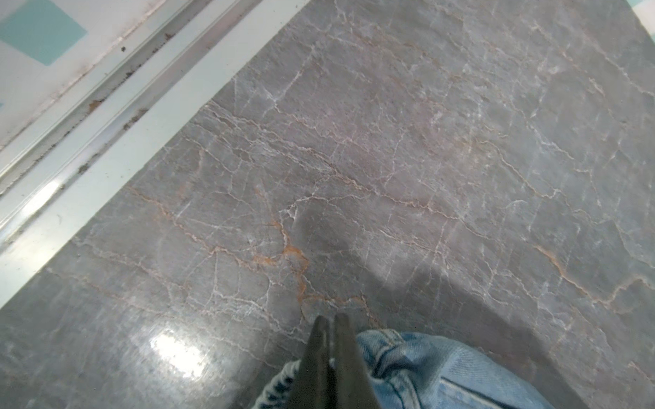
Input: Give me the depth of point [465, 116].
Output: Its depth is about 15.4 cm.
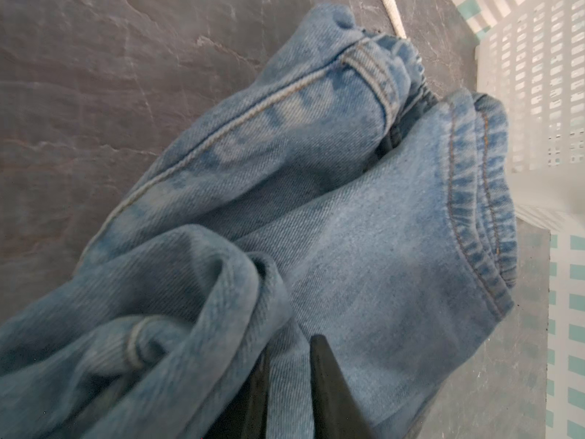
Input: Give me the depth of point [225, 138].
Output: Its depth is about 10.2 cm.
